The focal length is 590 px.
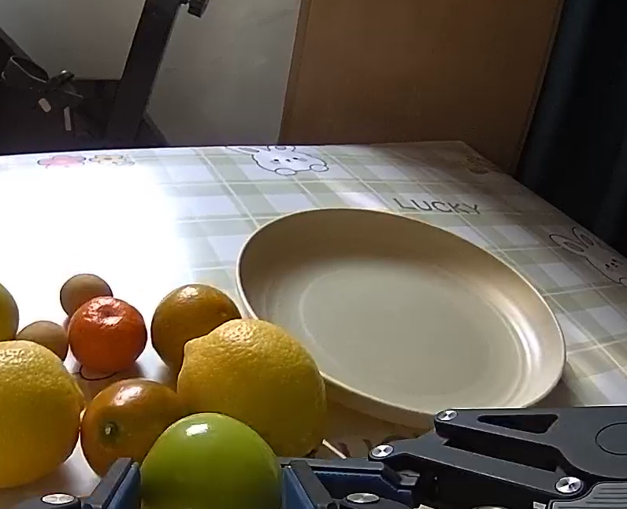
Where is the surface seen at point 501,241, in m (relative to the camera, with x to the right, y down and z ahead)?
(0.165, -0.015, 0.500)

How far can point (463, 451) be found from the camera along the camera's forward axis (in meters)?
0.169

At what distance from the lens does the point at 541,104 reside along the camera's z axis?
0.721m

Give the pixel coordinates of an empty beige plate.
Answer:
(402, 315)

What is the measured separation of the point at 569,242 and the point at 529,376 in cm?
26.6

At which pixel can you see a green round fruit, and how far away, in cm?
(209, 480), 14.1 cm

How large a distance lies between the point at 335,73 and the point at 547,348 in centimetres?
49.2

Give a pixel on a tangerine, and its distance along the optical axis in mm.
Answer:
[106, 334], 256 mm

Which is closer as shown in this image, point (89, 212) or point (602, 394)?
point (602, 394)

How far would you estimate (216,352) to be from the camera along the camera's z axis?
0.223 meters

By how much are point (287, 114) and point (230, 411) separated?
1.937 ft

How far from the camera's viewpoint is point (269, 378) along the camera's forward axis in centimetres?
22.0

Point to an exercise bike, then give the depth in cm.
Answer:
[29, 69], 88.5 cm

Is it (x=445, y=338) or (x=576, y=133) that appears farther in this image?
(x=576, y=133)

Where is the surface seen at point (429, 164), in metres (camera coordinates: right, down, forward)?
(0.128, -0.099, 0.635)

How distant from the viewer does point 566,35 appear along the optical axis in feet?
2.179

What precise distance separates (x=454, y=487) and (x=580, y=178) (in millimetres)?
625

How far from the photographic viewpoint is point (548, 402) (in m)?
0.322

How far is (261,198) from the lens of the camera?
471 millimetres

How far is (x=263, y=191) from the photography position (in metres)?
0.483

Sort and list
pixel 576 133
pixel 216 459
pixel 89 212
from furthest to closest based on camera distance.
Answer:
pixel 576 133 → pixel 89 212 → pixel 216 459
